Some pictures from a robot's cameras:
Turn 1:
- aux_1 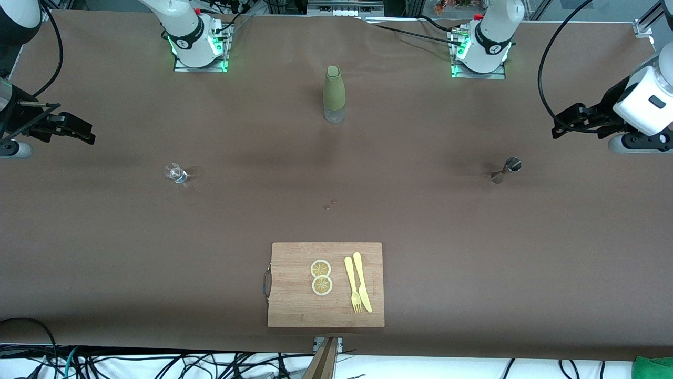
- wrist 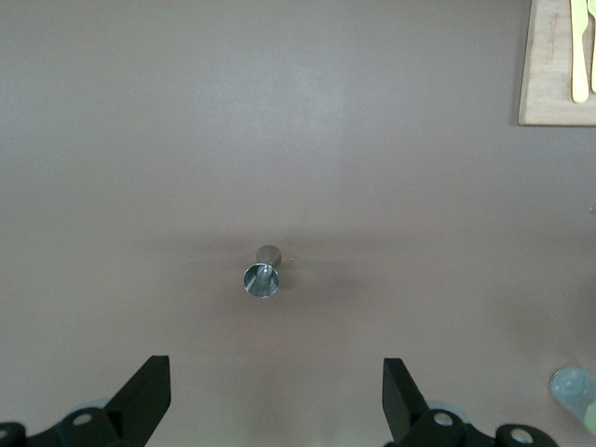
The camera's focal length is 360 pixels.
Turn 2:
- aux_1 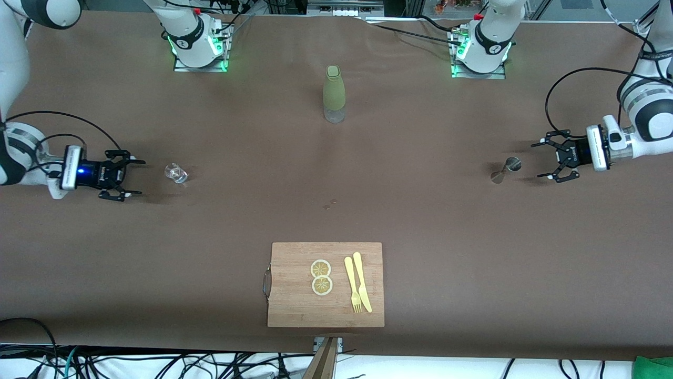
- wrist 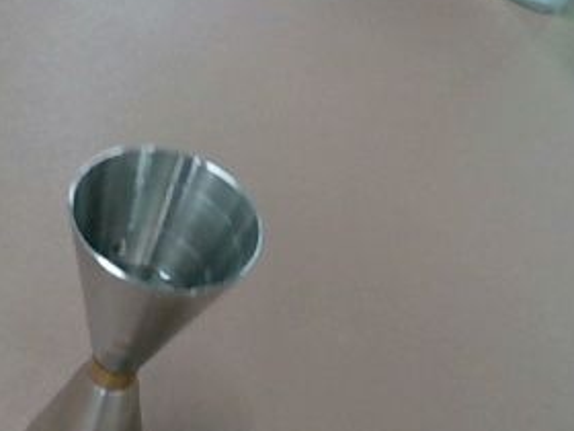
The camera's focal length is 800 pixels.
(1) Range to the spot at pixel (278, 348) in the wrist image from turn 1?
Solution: Maybe 24.5 in.
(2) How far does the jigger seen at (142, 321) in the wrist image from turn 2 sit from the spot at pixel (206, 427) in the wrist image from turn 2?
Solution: My estimate is 4.5 in.
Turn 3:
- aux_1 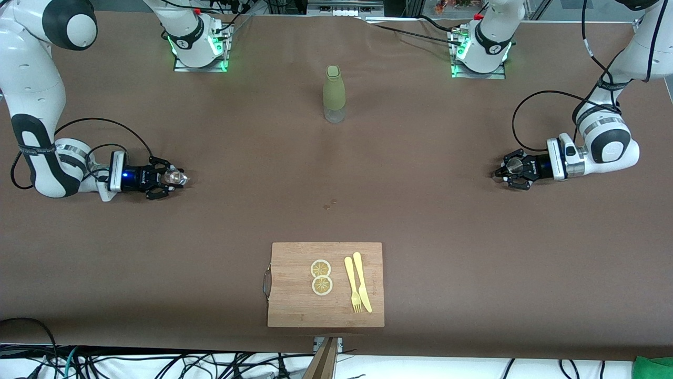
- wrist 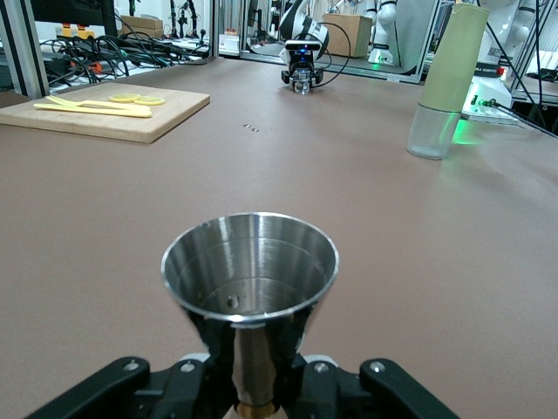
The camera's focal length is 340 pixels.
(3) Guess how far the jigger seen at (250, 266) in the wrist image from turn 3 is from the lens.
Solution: Approximately 5.1 in.
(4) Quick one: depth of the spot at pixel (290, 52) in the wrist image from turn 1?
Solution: About 21.0 in from the camera.
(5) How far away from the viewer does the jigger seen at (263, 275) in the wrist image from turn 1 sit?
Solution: Its depth is about 19.2 in.
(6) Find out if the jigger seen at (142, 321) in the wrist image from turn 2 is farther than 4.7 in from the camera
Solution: Yes.
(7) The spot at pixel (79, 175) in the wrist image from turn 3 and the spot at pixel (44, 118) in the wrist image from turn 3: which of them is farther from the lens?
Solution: That would be the spot at pixel (44, 118) in the wrist image from turn 3.
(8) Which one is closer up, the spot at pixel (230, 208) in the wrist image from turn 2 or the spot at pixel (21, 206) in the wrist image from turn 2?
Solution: The spot at pixel (230, 208) in the wrist image from turn 2 is closer to the camera.
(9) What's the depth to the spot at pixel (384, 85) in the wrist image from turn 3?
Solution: It's about 57.5 in away.
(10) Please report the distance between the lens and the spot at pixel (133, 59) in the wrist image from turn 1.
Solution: I'd say 20.9 in.
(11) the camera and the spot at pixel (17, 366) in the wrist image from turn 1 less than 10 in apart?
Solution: No.
